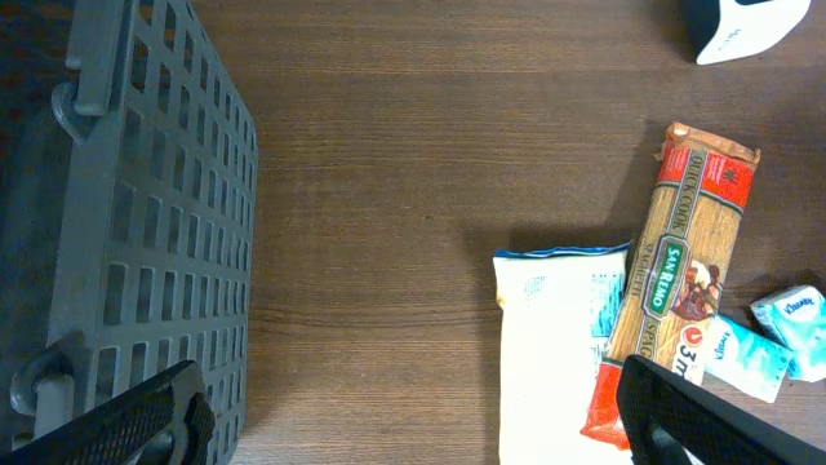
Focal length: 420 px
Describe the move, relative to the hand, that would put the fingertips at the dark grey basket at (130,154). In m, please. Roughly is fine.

0.14 to the left / 0.02 up / 0.12 forward

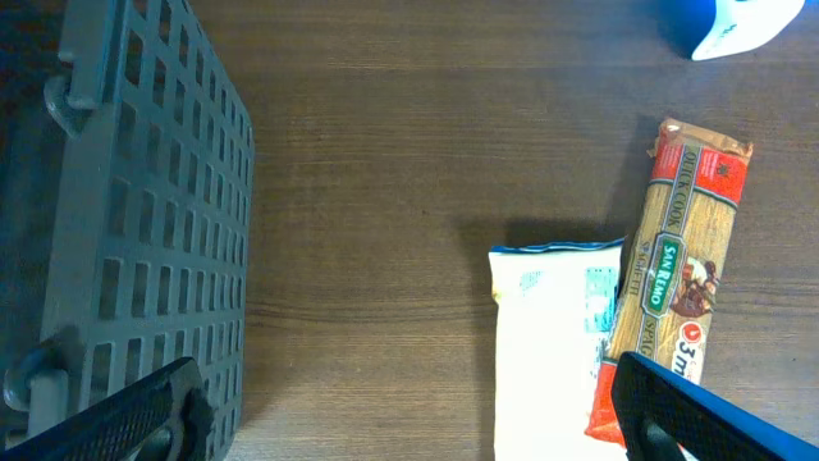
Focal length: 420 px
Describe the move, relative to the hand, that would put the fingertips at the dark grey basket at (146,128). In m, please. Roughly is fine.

0.14 to the left / 0.03 up / 0.14 forward

